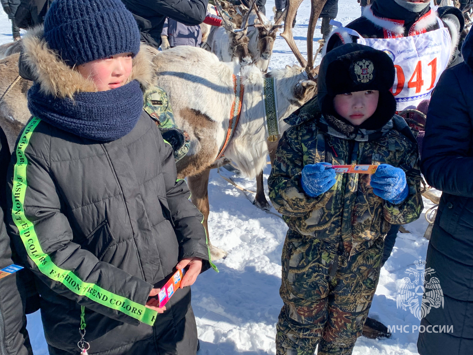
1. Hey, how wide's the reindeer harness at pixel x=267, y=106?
roughly 0.9 ft
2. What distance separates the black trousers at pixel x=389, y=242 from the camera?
About 6.5 ft from the camera.
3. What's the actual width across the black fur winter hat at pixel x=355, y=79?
That'd be about 0.8 ft.
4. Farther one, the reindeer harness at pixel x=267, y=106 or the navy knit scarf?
Farther: the reindeer harness
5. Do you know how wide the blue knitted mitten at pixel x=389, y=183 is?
Around 0.3 ft across.
